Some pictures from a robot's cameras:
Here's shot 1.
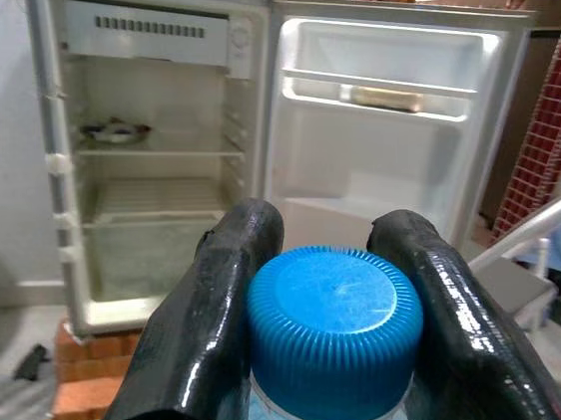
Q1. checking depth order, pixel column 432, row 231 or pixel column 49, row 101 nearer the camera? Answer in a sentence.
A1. Pixel column 432, row 231 is nearer.

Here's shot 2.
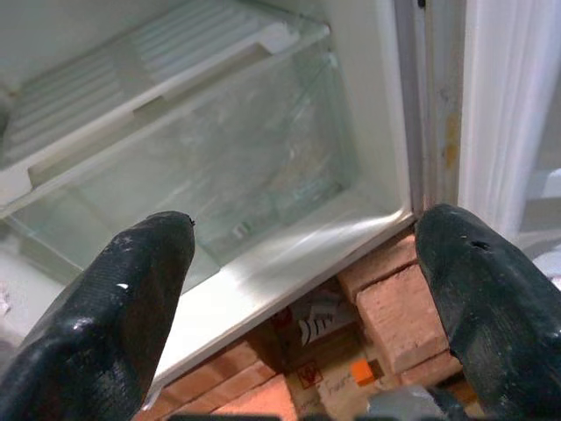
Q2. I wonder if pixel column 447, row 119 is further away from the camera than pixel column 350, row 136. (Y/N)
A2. N

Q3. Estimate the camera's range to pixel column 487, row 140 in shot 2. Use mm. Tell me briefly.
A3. About 255 mm.

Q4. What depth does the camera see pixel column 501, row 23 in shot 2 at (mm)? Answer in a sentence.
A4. I'd estimate 196 mm.

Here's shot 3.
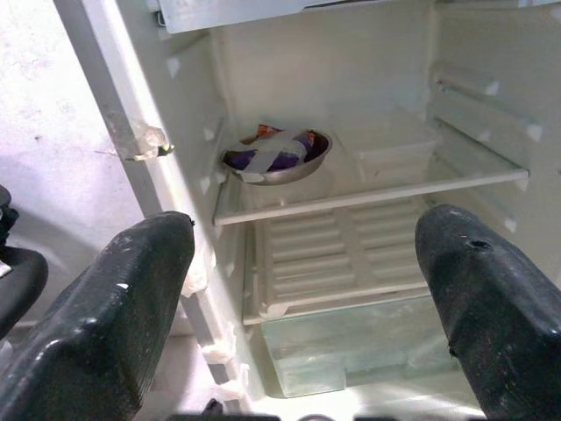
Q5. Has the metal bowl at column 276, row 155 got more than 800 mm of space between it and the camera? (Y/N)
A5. N

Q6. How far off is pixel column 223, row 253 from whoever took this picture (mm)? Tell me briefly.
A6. Estimated at 447 mm.

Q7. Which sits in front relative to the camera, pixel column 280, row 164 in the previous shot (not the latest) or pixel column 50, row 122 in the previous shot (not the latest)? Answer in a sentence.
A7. The closer one is pixel column 50, row 122 in the previous shot (not the latest).

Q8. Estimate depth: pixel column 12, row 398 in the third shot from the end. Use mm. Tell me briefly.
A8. Depth: 1022 mm.

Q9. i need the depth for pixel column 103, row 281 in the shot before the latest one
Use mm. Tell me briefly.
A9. Close to 62 mm.

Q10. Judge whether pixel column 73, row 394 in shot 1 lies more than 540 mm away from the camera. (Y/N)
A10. Y

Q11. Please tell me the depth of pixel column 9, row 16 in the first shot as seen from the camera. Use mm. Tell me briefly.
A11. Around 1026 mm.

